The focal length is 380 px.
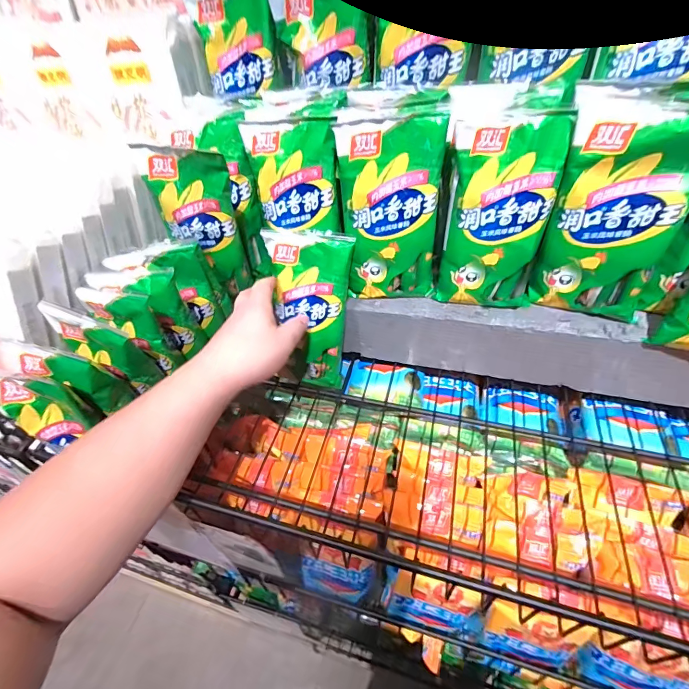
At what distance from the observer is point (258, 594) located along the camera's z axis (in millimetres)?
836

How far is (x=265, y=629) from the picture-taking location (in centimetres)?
113.7

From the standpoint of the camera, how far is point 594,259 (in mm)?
368

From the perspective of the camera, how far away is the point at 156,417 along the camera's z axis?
0.293 metres

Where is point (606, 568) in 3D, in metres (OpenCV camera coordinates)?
(0.283, 0.241, 0.428)

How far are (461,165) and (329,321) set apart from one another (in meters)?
0.214

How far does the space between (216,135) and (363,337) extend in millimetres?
293

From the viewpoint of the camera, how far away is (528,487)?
0.483 meters

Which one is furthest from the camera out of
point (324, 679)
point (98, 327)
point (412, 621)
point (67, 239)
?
point (324, 679)

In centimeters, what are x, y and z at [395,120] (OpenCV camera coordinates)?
(4.7, -21.1, 35.1)

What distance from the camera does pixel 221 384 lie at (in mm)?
325

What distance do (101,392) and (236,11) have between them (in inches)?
16.66

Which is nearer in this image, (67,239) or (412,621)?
(67,239)

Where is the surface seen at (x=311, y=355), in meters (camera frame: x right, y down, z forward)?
(-0.041, 0.012, 0.474)

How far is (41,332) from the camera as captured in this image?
369mm

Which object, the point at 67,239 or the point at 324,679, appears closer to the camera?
the point at 67,239

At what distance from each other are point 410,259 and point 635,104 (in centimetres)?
22.1

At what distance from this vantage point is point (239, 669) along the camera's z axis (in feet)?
3.593

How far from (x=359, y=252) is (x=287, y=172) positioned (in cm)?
11.5

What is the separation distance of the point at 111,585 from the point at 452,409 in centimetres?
126.5

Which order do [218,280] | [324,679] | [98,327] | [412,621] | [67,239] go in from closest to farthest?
1. [98,327]
2. [67,239]
3. [218,280]
4. [412,621]
5. [324,679]

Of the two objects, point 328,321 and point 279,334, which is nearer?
point 279,334

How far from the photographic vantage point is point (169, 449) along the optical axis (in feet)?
0.981
